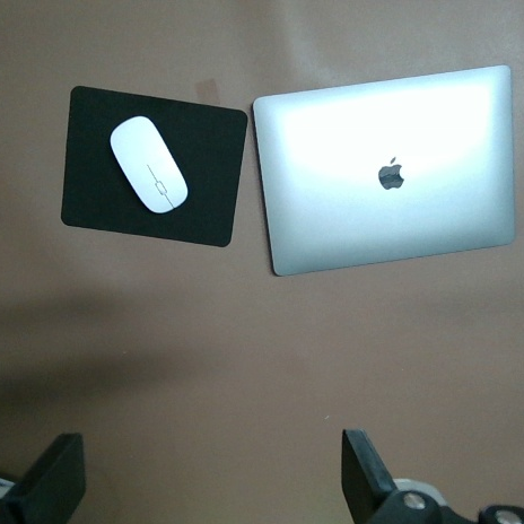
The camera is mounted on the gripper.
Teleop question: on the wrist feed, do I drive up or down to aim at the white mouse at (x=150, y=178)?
Up
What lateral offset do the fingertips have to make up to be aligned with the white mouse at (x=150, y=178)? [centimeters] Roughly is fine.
Left 10 cm
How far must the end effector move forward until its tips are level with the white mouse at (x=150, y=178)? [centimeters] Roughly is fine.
About 35 cm
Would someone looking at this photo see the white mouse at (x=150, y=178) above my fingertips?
Yes
